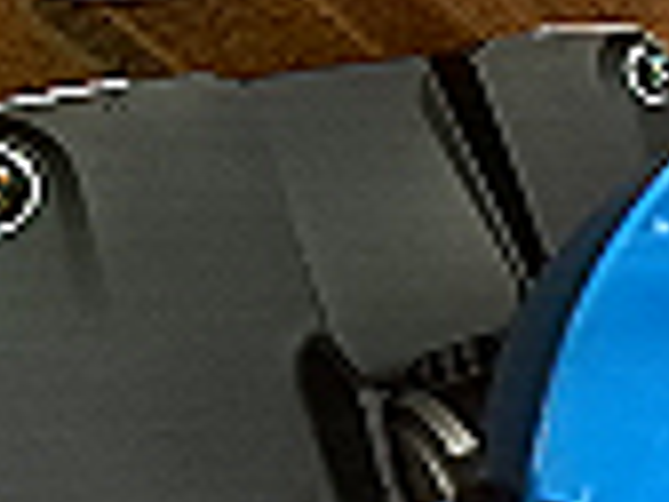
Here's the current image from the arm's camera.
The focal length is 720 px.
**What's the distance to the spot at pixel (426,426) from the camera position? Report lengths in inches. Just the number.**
16.0

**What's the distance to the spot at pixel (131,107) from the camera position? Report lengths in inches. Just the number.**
18.7

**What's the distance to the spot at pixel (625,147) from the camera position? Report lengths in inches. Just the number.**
24.0

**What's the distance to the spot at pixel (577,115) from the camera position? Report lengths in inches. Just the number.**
23.7

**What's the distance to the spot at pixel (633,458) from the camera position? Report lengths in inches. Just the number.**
7.1

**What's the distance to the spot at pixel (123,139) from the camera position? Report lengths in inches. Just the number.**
18.4

